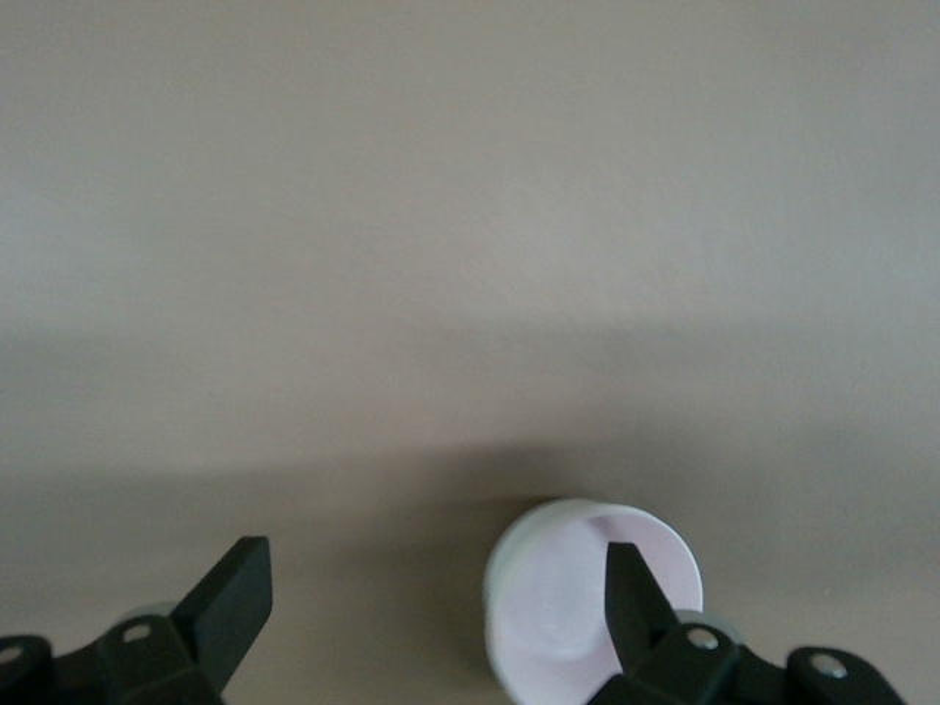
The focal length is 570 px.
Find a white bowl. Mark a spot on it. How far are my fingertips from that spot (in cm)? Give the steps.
Where the fingertips would meet: pixel (438, 574), depth ≈ 16.4 cm
White bowl: pixel (507, 564), depth ≈ 28.8 cm
Forward = object depth - fingertip depth = 28.8 - 16.4 = 12.4 cm
Right of the fingertips ≈ 2.7 cm
Down from the fingertips ≈ 4.2 cm
Total distance = sqrt(forward^2 + right^2 + down^2) = sqrt(12.4^2 + 2.7^2 + 4.2^2) = 13.4 cm
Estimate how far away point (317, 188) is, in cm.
28.0
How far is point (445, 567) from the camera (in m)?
0.311
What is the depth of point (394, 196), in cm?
28.9
